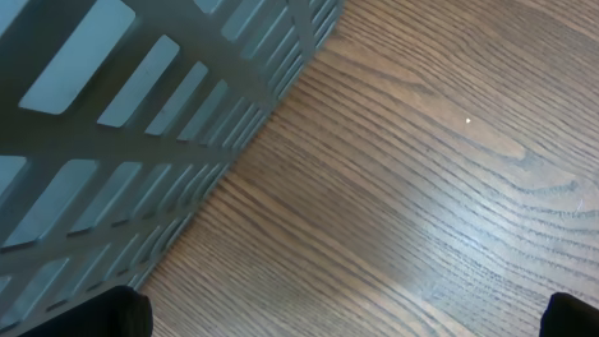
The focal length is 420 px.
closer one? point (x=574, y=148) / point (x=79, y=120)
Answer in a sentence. I'd say point (x=79, y=120).
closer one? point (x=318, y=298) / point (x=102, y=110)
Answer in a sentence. I'd say point (x=102, y=110).
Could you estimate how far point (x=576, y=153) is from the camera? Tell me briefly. 0.259 m.
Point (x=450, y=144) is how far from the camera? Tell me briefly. 0.273 m, roughly.
